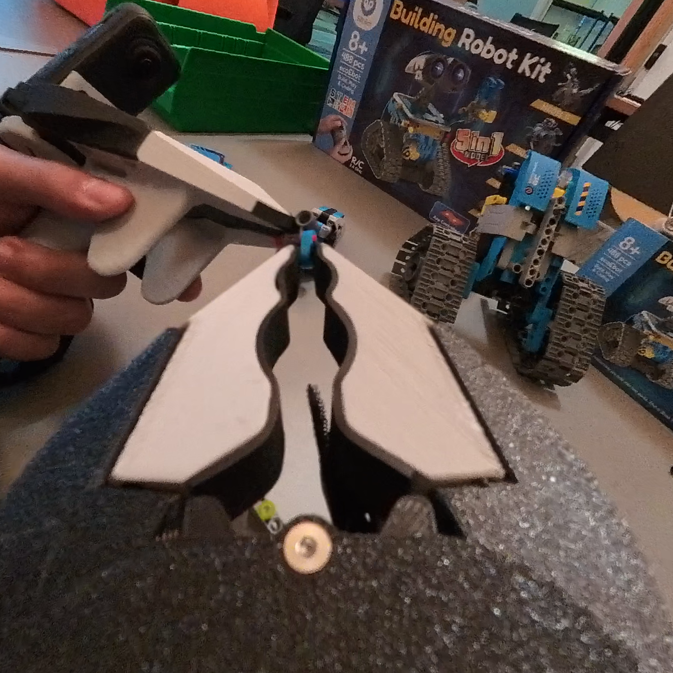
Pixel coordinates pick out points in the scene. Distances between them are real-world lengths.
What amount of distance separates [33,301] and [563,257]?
1.140ft

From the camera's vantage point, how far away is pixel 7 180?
144 mm

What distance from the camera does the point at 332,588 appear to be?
5.2 cm

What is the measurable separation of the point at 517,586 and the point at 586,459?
31.8 cm

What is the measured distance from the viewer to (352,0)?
45.5cm

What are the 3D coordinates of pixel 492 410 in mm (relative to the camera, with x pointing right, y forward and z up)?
(28, 78, -12)

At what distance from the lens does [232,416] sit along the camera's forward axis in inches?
2.95

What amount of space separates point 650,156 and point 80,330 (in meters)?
0.497

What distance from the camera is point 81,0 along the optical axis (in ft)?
1.923

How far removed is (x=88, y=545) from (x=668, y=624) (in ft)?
0.242

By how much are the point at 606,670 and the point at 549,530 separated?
0.016m

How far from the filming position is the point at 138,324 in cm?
25.7

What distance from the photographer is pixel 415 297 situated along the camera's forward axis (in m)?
0.315

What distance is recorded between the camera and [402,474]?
0.068m

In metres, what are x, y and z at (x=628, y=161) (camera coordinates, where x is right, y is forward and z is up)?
(0.285, 0.397, 0.178)

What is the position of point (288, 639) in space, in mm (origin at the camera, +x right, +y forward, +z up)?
(-6, 48, -32)

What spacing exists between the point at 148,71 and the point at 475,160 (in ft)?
1.231

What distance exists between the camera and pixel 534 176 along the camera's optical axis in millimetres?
296
